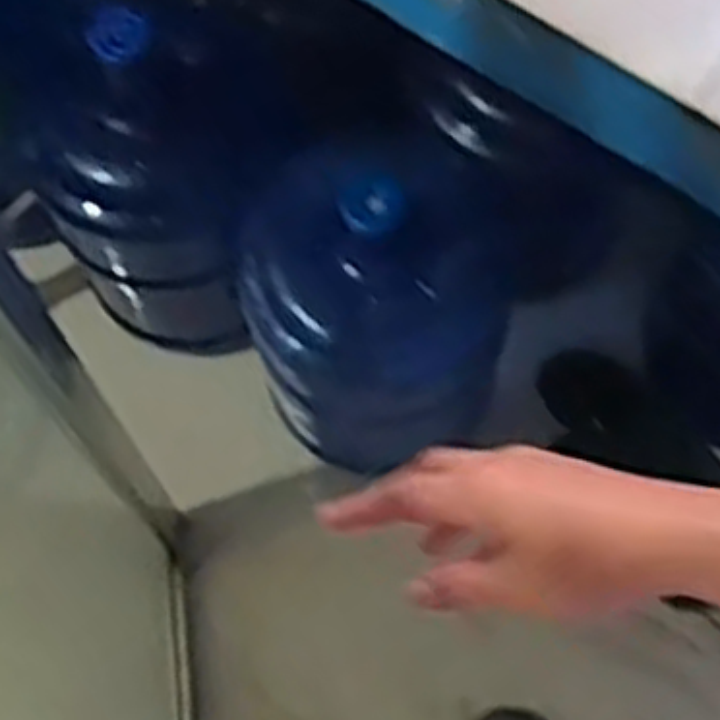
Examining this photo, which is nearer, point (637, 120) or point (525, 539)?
point (525, 539)

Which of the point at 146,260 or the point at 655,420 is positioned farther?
the point at 655,420

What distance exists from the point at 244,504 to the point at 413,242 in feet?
1.600

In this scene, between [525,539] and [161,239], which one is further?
[161,239]

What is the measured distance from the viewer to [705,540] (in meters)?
0.483

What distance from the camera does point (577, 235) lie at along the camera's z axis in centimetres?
133.5

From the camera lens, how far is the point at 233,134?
4.121ft

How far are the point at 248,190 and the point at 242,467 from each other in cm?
43.8

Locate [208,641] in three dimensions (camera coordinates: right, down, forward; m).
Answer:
(-0.166, 0.309, 1.445)

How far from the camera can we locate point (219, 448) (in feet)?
5.207

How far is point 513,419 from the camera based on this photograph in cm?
151.2

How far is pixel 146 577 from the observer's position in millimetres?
1449

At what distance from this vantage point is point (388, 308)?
3.805 ft

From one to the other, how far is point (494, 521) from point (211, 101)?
81.8 centimetres

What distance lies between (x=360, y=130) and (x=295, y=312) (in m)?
0.212

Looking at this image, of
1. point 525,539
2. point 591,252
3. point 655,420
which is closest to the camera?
point 525,539

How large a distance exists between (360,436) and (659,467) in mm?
381

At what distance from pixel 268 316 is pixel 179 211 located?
5.60 inches

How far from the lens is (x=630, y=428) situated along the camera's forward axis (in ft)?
4.943

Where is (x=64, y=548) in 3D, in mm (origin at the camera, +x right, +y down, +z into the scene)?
(-322, 206, 1445)

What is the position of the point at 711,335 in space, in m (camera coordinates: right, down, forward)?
(0.357, -0.024, 1.322)

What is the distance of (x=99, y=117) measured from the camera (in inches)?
48.02

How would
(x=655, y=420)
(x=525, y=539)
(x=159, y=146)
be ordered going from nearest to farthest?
(x=525, y=539), (x=159, y=146), (x=655, y=420)
